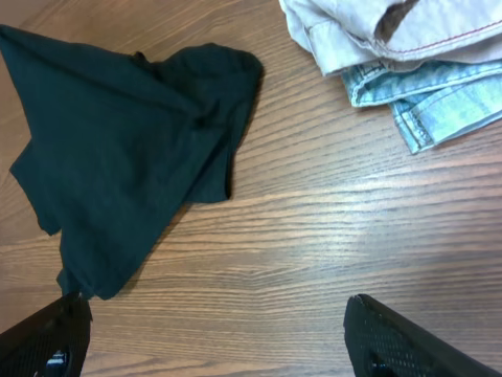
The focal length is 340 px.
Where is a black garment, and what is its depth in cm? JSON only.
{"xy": [137, 120], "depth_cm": 40.0}
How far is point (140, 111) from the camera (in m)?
0.40
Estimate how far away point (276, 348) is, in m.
0.33
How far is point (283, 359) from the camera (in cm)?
32.3
